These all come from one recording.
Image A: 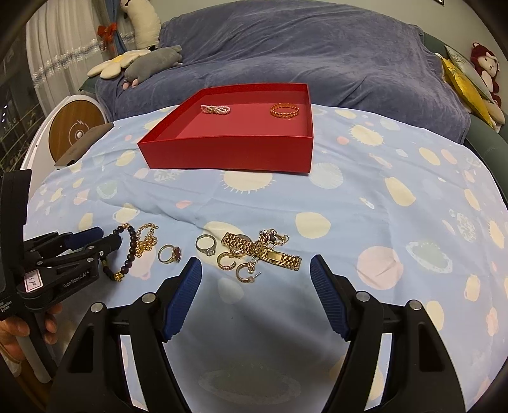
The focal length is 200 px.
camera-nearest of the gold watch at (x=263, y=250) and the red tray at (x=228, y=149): the gold watch
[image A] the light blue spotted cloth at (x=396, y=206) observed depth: 18.4 centimeters
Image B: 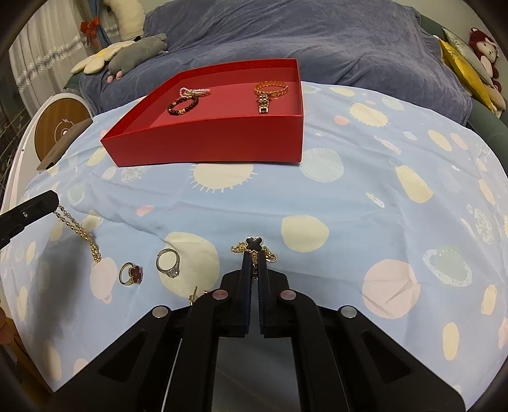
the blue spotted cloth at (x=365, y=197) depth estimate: 15.1 centimeters
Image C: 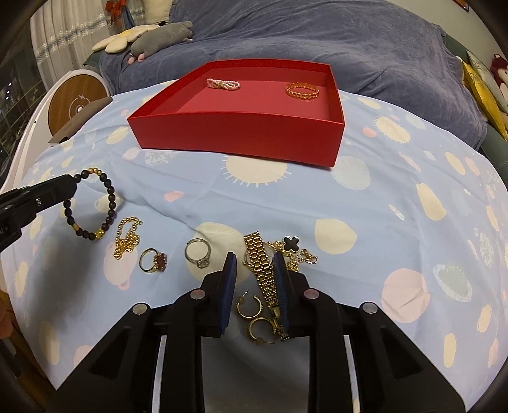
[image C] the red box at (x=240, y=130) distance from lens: 17.0 centimeters
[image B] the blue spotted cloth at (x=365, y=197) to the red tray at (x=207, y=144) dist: 15.2 centimeters
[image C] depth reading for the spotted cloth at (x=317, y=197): 16.3 centimeters
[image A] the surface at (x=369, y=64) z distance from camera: 71.2 centimeters
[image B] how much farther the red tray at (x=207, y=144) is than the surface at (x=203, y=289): 5.4 centimeters
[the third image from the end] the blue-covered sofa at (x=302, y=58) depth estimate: 78.8 centimeters
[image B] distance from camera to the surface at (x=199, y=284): 12.3 centimeters
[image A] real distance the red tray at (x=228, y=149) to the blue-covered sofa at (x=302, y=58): 95.5 centimeters
